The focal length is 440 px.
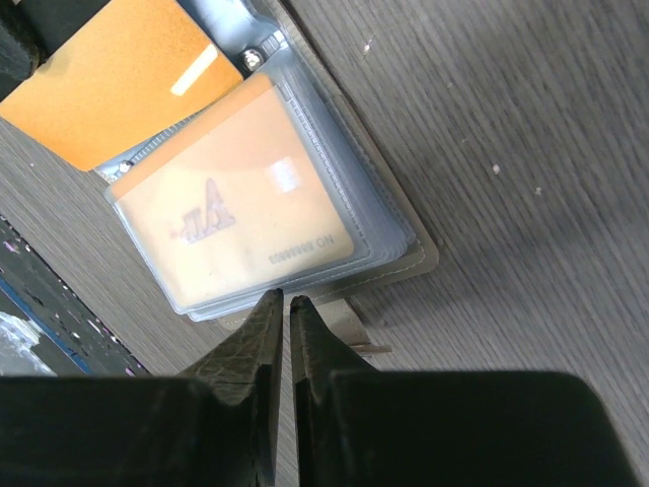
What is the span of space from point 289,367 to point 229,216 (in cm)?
9.3

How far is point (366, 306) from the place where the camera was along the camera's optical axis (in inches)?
6.26

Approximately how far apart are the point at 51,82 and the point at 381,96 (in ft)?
0.317

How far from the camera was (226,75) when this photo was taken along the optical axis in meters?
0.114

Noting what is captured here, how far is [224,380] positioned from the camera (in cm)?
7.5

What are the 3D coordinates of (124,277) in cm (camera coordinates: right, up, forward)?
(-9.9, -1.7, 21.0)

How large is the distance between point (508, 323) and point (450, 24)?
89 millimetres

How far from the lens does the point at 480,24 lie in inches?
3.89

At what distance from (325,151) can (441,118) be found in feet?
0.100

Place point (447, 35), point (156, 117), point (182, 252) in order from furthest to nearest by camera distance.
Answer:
point (182, 252), point (156, 117), point (447, 35)

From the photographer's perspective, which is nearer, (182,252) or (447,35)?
(447,35)

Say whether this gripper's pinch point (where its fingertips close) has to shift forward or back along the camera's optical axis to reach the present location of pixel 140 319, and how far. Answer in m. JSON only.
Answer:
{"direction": "forward", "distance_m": 0.077}

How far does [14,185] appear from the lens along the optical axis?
20.1 centimetres

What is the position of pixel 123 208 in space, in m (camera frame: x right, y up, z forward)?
(-0.075, 0.013, 0.158)

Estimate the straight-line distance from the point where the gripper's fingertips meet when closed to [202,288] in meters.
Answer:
0.032

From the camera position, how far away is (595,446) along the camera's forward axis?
0.107 ft

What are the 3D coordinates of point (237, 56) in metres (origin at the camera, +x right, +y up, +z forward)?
(-0.023, 0.049, 0.113)

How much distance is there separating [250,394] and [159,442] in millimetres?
35

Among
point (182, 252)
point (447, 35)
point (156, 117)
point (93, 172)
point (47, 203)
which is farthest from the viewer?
point (47, 203)

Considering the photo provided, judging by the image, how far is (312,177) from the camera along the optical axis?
11.7 cm

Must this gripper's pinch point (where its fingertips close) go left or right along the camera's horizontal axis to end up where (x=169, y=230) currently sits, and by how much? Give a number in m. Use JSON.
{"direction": "left", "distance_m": 0.041}

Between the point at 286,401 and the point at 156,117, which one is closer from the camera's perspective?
the point at 156,117

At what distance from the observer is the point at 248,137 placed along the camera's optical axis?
0.392 feet

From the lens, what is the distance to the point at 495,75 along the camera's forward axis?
4.07 inches

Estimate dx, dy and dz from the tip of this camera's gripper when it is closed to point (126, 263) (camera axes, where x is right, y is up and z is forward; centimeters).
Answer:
(-8.1, 1.0, 5.4)

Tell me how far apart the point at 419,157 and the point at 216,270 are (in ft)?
0.248
